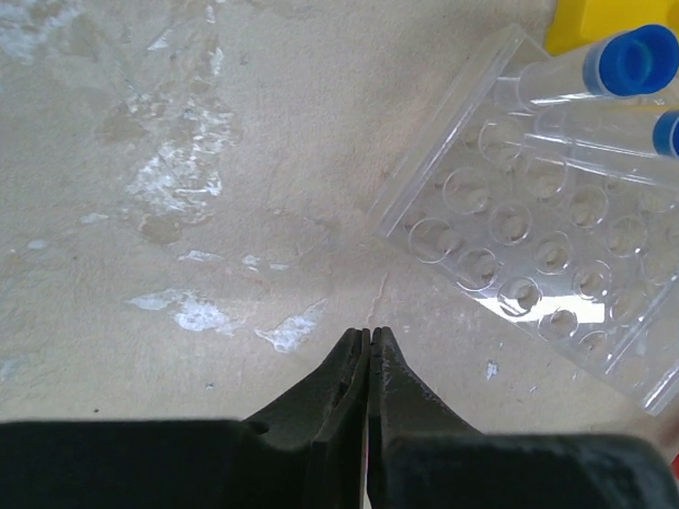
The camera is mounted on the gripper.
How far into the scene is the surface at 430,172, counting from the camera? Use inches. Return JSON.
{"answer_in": 6.6}
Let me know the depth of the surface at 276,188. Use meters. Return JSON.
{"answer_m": 0.178}
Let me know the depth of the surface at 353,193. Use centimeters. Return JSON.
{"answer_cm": 17.8}
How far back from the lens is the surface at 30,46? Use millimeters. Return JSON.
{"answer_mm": 165}
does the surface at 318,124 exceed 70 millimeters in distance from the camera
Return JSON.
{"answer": true}
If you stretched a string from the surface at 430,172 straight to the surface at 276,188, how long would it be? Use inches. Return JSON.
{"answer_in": 2.2}
